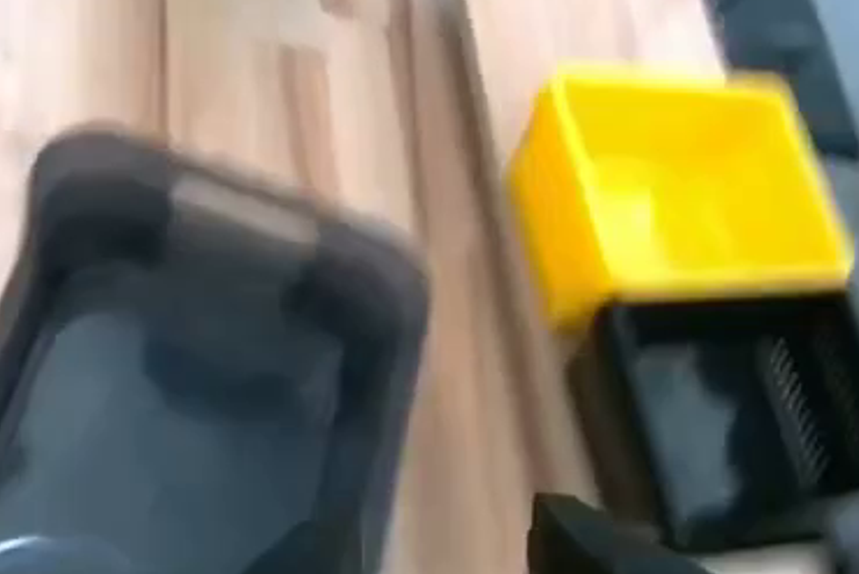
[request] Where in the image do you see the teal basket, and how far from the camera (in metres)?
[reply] I'd need a view that shows the teal basket, and this one doesn't.
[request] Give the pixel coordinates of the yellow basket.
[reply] (667, 184)
